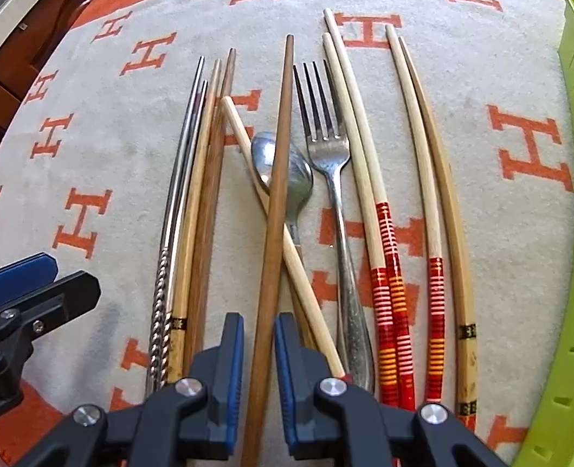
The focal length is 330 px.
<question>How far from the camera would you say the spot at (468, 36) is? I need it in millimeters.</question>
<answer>164 mm from the camera.</answer>
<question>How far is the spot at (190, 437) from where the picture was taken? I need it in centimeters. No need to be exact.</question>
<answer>That's 6 cm.</answer>
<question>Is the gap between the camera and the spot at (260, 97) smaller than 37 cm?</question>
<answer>yep</answer>
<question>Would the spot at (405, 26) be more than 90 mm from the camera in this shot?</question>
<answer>yep</answer>
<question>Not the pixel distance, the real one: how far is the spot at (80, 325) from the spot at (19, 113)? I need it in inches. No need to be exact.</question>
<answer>Around 12 in, point to point.</answer>
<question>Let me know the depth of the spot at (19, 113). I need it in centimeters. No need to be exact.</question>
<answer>It's 27 cm away.</answer>
